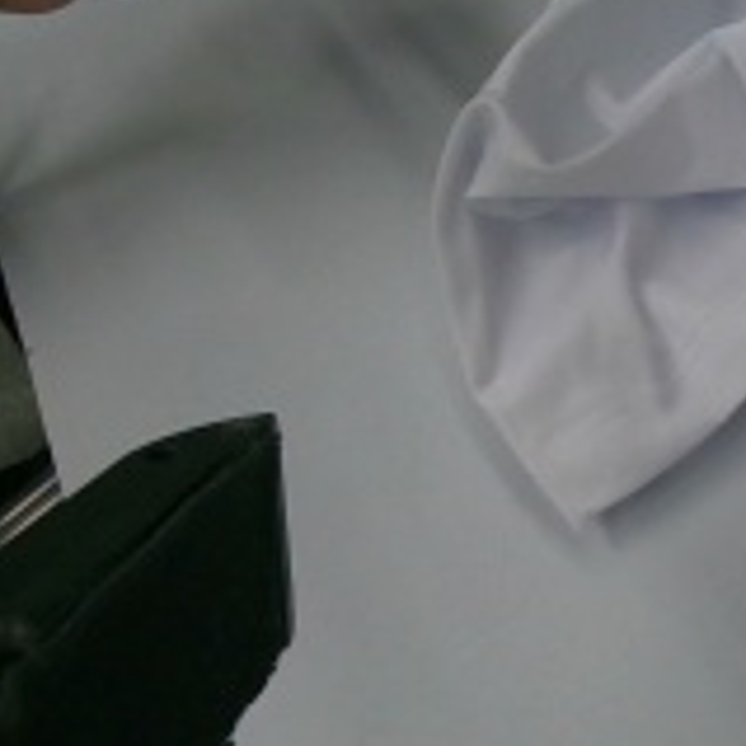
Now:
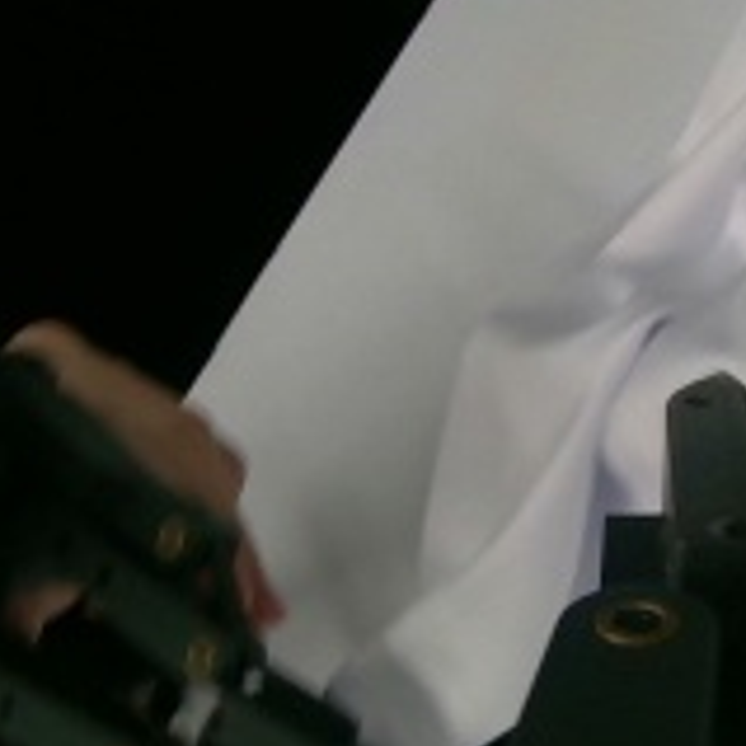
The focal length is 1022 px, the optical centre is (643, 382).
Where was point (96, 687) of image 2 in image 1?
moved
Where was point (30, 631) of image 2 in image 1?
moved
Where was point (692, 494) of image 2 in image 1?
on the gripper
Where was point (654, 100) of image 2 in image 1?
out of view
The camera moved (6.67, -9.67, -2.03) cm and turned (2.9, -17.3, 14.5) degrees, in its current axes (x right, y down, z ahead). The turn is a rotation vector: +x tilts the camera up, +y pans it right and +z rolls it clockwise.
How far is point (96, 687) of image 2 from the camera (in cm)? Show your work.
Same point in image 1: it moved, so can't triangulate
Depth by eye ≈ 19.3 cm
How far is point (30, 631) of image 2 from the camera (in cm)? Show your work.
Same point in image 1: it moved, so can't triangulate
Depth by eye ≈ 19.6 cm
